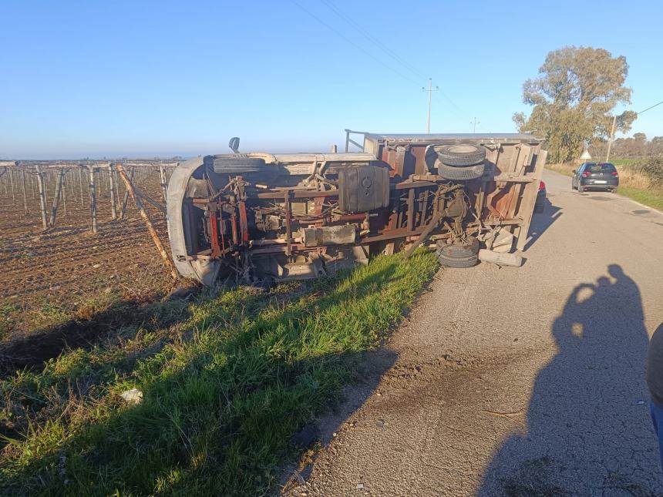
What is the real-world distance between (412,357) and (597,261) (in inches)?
219

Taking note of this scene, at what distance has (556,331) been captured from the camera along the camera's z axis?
5.03m

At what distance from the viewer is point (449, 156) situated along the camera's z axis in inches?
301

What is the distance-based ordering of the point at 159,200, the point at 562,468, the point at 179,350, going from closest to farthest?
the point at 562,468, the point at 179,350, the point at 159,200

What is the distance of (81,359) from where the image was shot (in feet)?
14.4

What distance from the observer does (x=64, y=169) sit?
15.8m

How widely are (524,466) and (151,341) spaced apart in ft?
12.7

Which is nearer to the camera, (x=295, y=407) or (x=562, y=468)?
(x=562, y=468)

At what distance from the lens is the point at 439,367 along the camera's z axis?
424cm

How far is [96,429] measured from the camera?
10.2ft

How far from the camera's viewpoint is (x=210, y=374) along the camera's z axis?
377 cm

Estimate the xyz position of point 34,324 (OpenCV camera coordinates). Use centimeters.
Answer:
(-378, 97, 552)

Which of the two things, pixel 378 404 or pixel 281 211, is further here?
pixel 281 211

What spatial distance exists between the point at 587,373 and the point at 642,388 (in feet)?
1.41

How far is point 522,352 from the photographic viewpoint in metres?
4.53

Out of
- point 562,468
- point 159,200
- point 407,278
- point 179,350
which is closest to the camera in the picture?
point 562,468

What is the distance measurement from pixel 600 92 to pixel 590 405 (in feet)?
167

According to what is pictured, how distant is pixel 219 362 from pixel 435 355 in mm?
2167

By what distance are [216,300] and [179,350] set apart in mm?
1868

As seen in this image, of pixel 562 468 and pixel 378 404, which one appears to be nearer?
pixel 562 468

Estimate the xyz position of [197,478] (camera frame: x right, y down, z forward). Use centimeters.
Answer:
(-83, 143, 270)

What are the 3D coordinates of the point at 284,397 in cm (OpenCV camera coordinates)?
(-38, 121, 351)

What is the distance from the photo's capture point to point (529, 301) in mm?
6070
